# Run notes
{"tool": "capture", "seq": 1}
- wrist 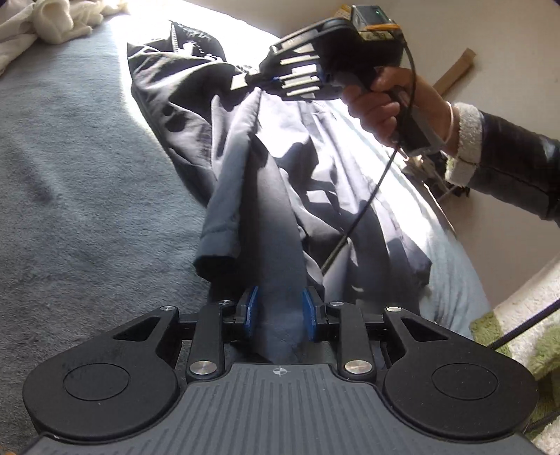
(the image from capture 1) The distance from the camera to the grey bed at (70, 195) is 13.2 cm.
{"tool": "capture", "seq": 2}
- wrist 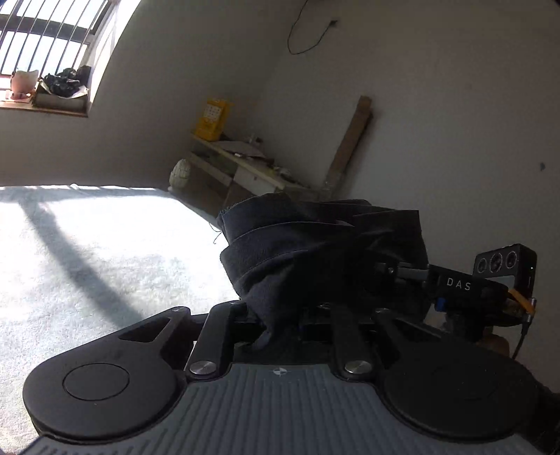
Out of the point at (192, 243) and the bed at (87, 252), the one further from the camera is the point at (192, 243).
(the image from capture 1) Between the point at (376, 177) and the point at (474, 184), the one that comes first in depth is the point at (474, 184).
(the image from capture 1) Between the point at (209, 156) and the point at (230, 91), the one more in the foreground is the point at (209, 156).
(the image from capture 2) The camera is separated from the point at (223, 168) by 150.7 cm.
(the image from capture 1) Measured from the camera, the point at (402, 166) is 66.1 cm away.
